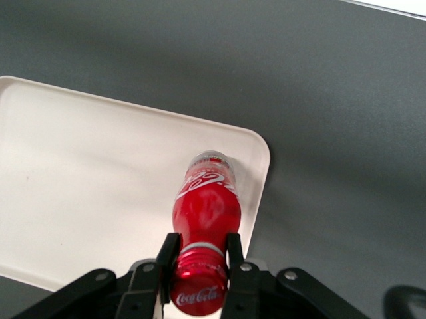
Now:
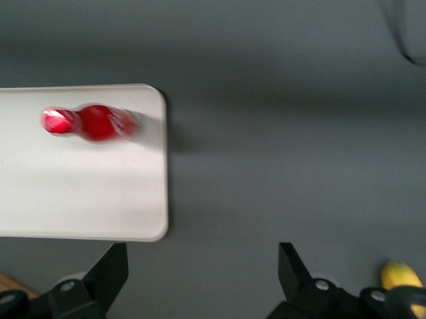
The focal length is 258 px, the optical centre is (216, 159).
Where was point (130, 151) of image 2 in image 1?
hidden
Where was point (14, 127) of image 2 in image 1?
[64, 141]
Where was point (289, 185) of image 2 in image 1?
out of view
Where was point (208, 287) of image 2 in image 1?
out of view
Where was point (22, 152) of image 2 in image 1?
[65, 176]
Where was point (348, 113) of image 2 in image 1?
out of view
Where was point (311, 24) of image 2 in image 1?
out of view
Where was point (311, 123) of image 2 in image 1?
out of view
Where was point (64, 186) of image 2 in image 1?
[109, 237]
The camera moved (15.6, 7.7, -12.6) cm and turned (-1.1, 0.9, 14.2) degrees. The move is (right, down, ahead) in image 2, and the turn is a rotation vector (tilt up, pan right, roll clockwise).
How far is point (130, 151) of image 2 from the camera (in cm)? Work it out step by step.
Match in image 1: hidden, so can't triangulate
Depth ≈ 43.9 cm
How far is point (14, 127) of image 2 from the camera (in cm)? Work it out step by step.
Match in image 1: (64, 141)
Lens distortion: small
With the camera's turn undone = (64, 141) rotated by (1.1, -0.9, -14.2) degrees = (58, 175)
Disparity in y = 175 - 127 = 48 px
Pixels from centre = 175 - 159 = 16 px
Depth = (focal length * move down - pixels from centre * move ahead) / disparity = (258 * 7.7 - 16 * (-12.6)) / 48 = (1986.6 - (-201.6)) / 48 = 2188.2 / 48 = 45.6 cm
